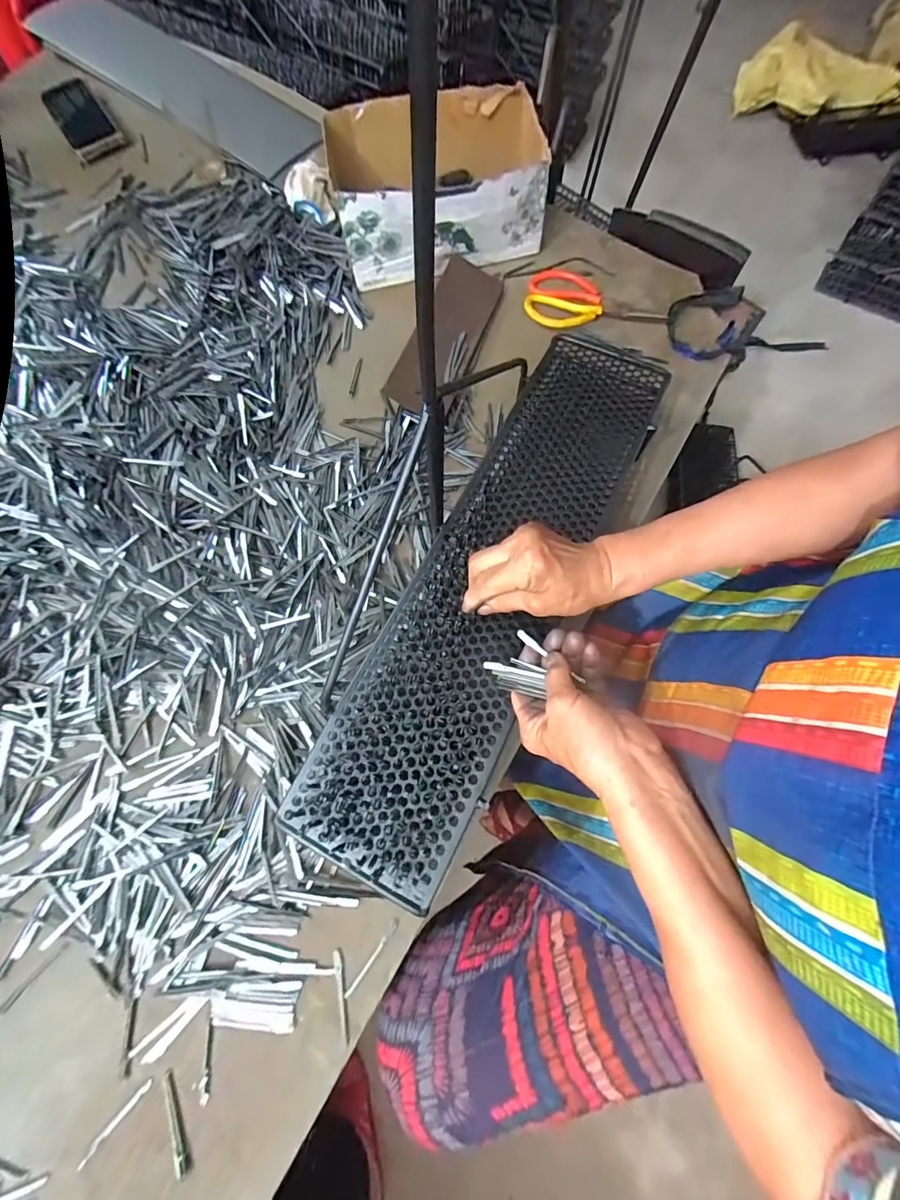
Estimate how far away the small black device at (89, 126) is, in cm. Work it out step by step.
Edge pixels: (59, 84), (107, 155)
Real span parallel to the image plane ≈ 14.1 cm
Span in the image = √((107 - 59)² + (155 - 84)²) = 86 px
Focal length ≈ 450 px
Depth = focal length · real span / span in the image = 450 · 14.1 / 86 = 73.8 cm
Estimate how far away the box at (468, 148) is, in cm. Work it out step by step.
Edge pixels: (337, 198), (550, 153)
Real span parallel to the image plane ≈ 30.9 cm
Span in the image = √((550 - 337)² + (198 - 153)²) = 218 px
Depth = focal length · real span / span in the image = 450 · 30.9 / 218 = 63.8 cm
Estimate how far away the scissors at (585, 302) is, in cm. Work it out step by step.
Edge pixels: (526, 314), (666, 314)
Real span parallel to the image plane ≈ 20.0 cm
Span in the image = 666 - 526 = 140 px
Depth = focal length · real span / span in the image = 450 · 20.0 / 140 = 64.3 cm
